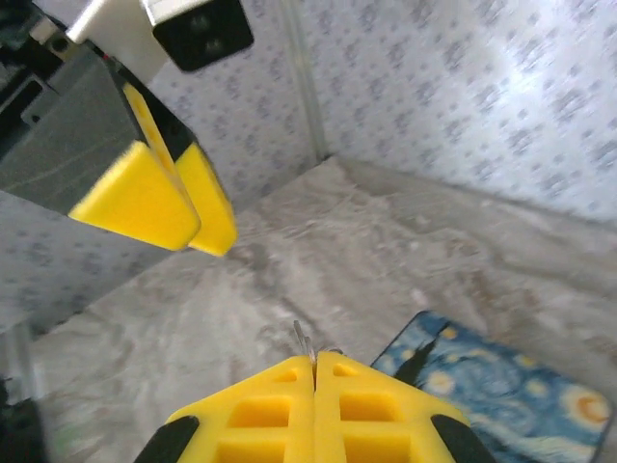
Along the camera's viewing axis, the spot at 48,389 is 52.9 centimetres out.
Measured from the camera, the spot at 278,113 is 88.2 centimetres away.
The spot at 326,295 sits 55.9 centimetres from the camera.
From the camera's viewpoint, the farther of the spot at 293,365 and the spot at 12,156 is the spot at 12,156.
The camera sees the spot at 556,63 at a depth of 50.4 centimetres.
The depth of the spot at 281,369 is 8.3 centimetres.
